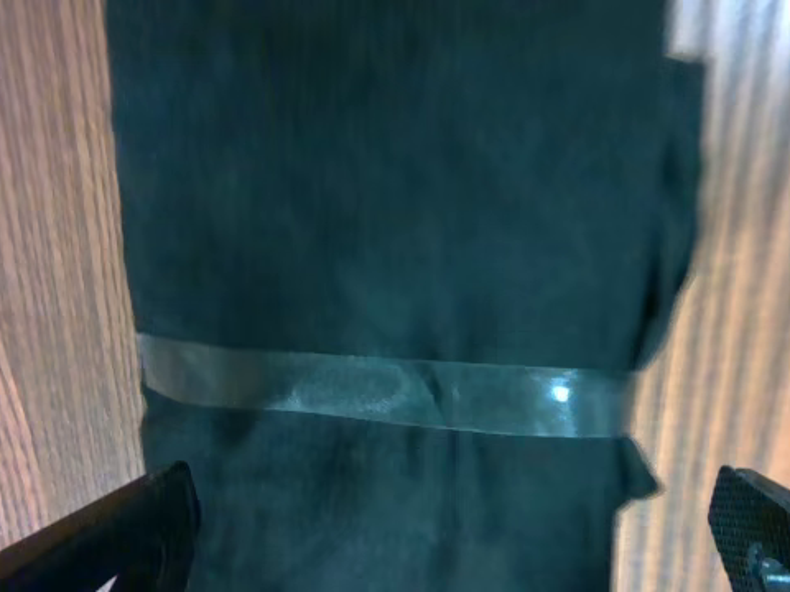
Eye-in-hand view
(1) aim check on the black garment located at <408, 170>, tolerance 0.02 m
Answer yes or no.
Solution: no
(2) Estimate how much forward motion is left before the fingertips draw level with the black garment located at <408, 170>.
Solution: roughly 6.4 cm
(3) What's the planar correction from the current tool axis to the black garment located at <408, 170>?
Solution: 1.5 cm left and 4.3 cm up
